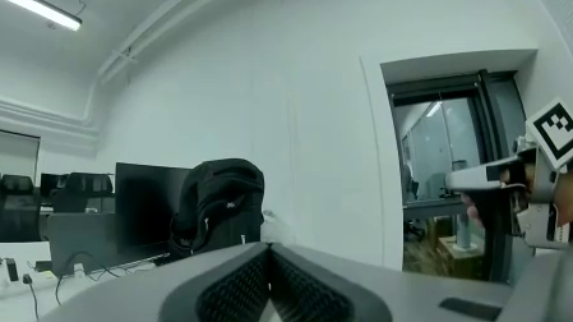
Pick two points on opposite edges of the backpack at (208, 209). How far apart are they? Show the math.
True span: about 29.1 cm
Edges: (177, 207), (261, 213)
Span in pixels = sqrt((261 - 177)^2 + (213 - 207)^2) = 84 px
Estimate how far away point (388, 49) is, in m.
0.99
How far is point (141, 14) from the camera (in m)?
2.04
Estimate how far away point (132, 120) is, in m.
2.26
